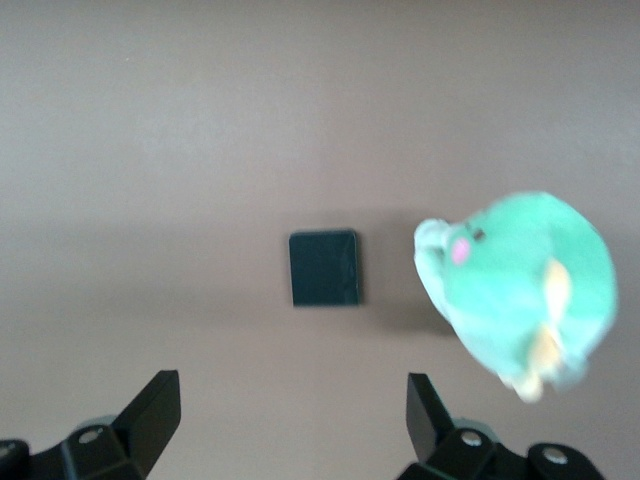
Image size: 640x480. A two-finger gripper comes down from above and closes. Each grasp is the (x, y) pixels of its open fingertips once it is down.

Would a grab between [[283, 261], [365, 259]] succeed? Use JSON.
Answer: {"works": true}

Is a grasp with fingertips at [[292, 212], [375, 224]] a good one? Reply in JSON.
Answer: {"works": false, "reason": "misses"}

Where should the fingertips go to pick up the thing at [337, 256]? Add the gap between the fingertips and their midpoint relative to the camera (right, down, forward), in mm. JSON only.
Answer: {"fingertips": [[284, 270], [366, 267]], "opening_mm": 90, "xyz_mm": [2, 30, 421]}

